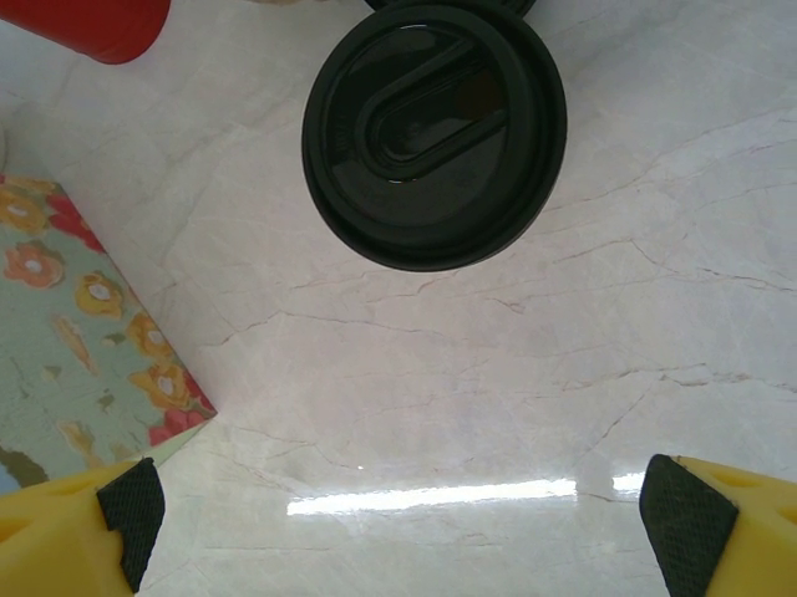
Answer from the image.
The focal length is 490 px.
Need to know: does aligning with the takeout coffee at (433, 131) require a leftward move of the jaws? no
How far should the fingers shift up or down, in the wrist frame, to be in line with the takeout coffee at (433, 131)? About 0.053 metres up.
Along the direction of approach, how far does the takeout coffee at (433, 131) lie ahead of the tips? Looks like 0.089 metres.
